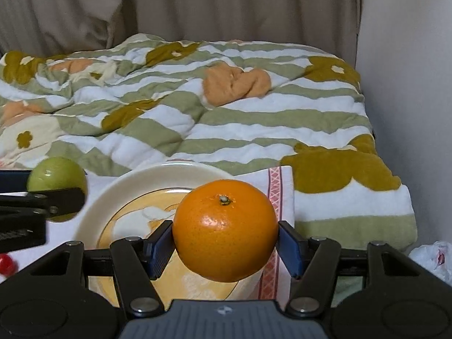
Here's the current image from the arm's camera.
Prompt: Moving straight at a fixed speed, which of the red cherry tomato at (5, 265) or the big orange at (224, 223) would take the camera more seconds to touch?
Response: the red cherry tomato

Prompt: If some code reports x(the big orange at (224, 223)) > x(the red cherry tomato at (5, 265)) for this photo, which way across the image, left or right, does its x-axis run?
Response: right

